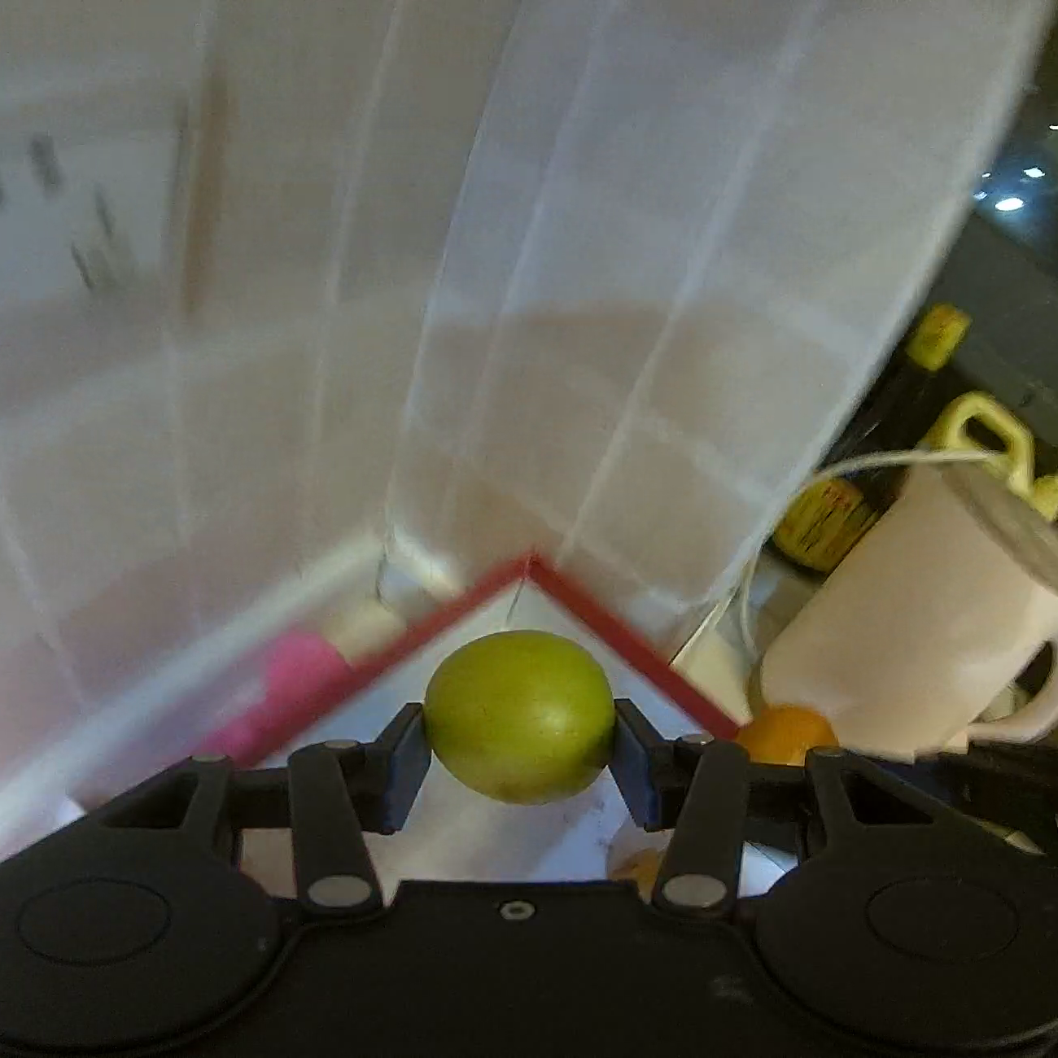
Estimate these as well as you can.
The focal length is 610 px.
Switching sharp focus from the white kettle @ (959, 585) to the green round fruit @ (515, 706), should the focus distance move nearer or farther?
nearer

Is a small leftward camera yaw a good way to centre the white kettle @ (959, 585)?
no

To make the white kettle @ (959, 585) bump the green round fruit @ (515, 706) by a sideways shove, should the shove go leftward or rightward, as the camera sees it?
leftward

